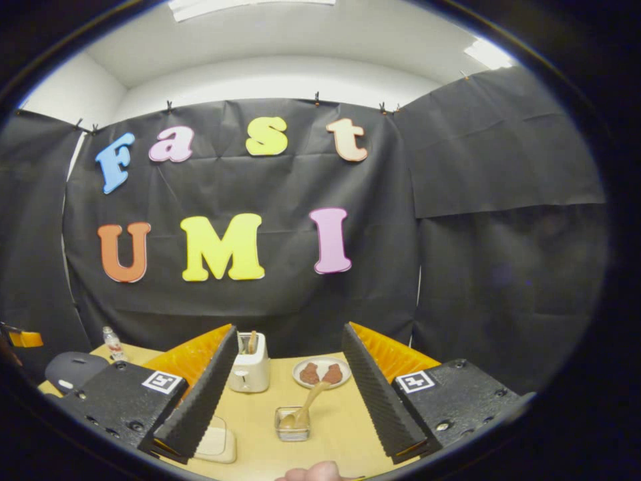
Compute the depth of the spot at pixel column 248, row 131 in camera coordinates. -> 0.94m
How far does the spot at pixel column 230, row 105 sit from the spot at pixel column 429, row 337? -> 1.80m
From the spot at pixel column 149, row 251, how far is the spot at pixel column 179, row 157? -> 0.54m
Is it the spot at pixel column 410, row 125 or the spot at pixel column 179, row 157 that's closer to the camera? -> the spot at pixel column 179, row 157
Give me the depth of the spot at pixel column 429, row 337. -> 0.91m
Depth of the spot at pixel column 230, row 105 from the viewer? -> 0.92m
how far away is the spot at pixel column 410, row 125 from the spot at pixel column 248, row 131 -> 0.95m
